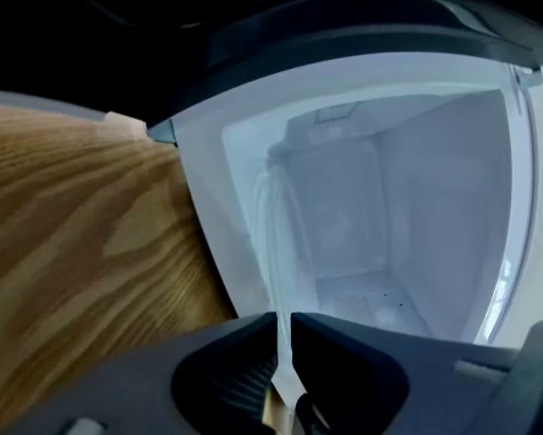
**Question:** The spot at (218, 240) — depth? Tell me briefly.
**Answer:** The camera is separated from the spot at (218, 240) by 10.1 cm.

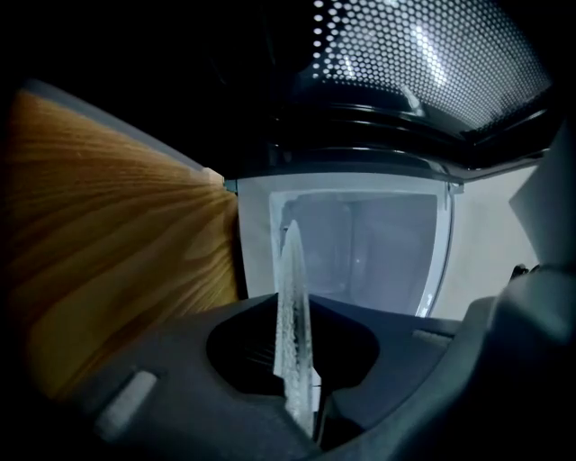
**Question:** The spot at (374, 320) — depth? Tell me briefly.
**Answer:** The camera is separated from the spot at (374, 320) by 5.1 cm.

